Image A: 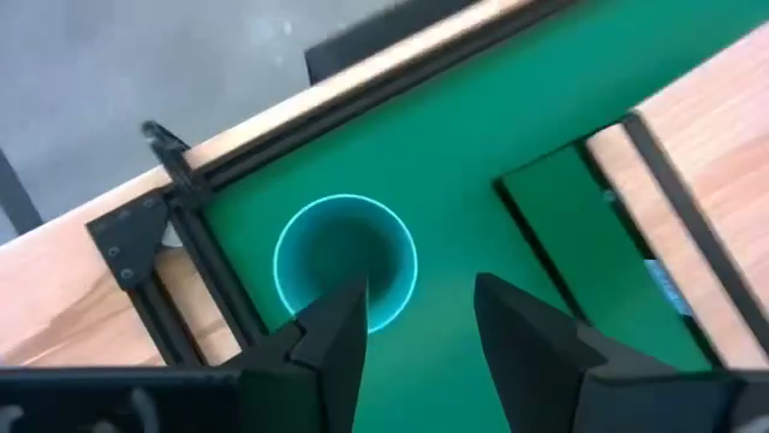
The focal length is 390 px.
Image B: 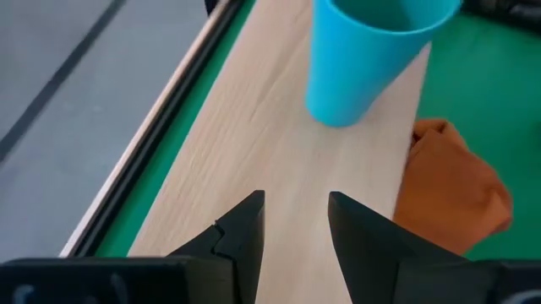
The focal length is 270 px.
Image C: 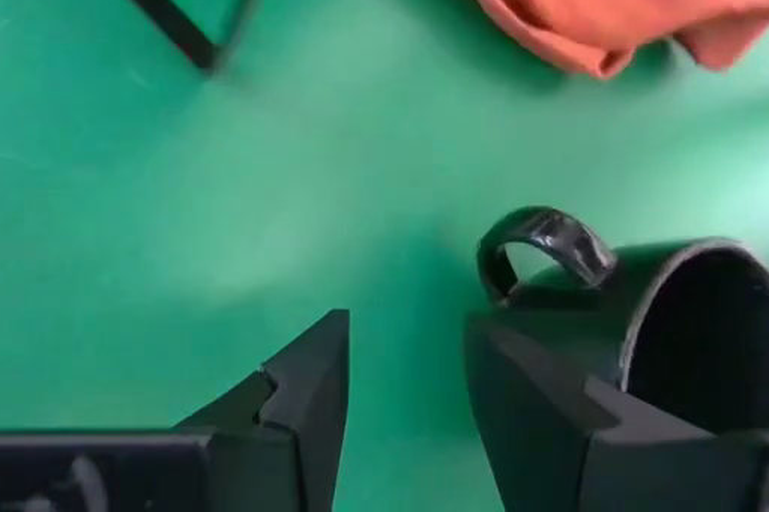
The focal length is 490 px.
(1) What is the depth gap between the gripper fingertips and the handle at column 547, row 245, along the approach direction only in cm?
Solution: Approx. 6.4 cm
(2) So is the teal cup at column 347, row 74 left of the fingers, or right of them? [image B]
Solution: Right
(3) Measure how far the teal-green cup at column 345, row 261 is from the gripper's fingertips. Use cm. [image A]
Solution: Approx. 23.6 cm
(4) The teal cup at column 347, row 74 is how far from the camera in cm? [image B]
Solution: Approx. 18.2 cm
